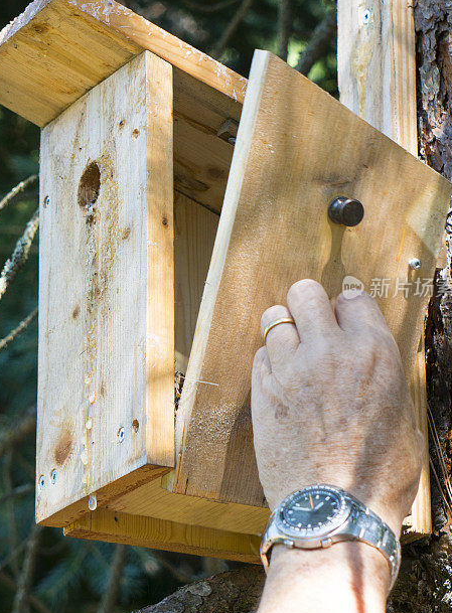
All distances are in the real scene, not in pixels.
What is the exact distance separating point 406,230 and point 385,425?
38cm

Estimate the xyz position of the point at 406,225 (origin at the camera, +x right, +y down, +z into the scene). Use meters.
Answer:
(0.29, -0.13, 1.51)

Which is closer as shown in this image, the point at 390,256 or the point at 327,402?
the point at 327,402

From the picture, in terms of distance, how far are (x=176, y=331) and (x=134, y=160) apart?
0.46m

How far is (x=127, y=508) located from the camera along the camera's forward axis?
150 cm

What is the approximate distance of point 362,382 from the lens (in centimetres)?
127

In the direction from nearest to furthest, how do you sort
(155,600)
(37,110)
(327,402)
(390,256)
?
1. (327,402)
2. (390,256)
3. (37,110)
4. (155,600)

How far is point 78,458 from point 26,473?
200 cm

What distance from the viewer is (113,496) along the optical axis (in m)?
1.44

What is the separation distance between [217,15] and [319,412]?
2.95 metres

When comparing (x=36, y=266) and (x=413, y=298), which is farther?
(x=36, y=266)

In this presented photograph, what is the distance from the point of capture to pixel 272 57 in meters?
1.33

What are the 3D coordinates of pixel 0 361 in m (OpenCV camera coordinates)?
(-0.79, 0.19, 3.28)

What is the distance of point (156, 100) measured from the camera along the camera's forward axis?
1.54m

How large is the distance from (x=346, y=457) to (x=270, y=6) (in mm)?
3040

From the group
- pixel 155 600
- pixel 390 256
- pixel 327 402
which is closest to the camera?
pixel 327 402

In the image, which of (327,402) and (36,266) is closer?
(327,402)

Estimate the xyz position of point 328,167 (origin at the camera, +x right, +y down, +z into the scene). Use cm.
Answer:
(16, -21, 143)

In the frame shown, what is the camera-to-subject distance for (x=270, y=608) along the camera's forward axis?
109 centimetres

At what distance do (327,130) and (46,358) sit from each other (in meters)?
0.67

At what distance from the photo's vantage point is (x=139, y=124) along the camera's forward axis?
1529mm

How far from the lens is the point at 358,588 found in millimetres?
1104

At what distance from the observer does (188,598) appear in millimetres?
1585
